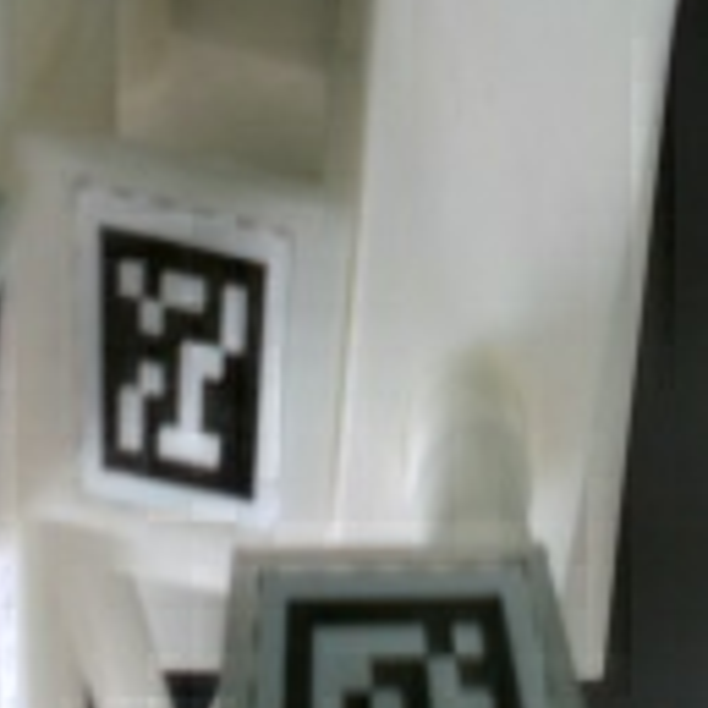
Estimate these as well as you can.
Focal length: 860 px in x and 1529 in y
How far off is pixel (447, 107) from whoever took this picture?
9.3 cm.
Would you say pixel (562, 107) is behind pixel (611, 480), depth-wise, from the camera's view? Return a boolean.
False
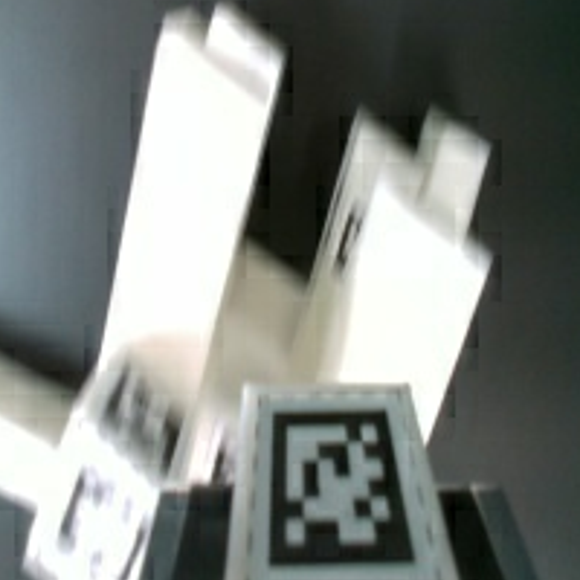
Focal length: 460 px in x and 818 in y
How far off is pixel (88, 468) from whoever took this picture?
11.7 cm.
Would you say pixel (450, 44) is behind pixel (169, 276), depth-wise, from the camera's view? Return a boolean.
True
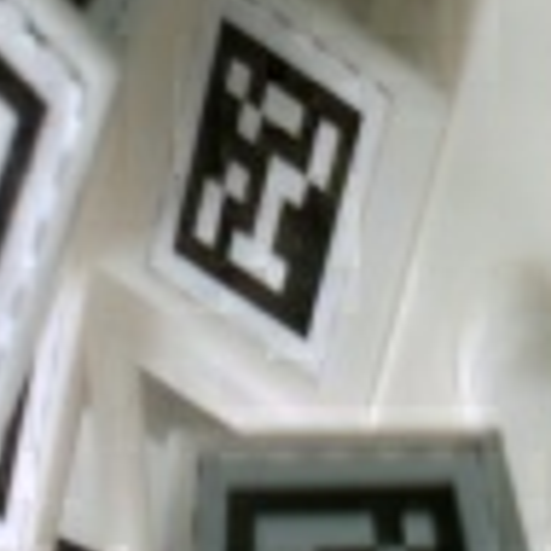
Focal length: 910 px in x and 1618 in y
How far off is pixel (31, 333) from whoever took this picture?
9.4 cm.
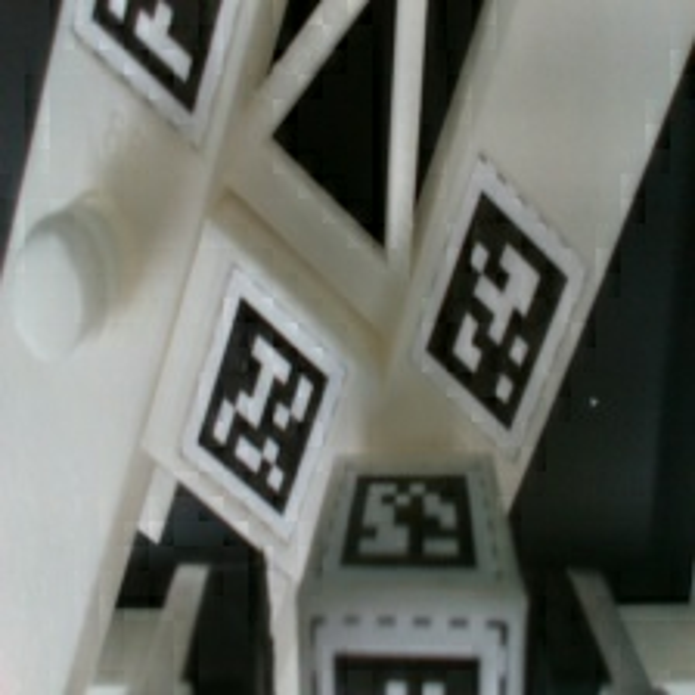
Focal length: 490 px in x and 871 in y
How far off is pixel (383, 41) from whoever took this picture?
17.9 cm.
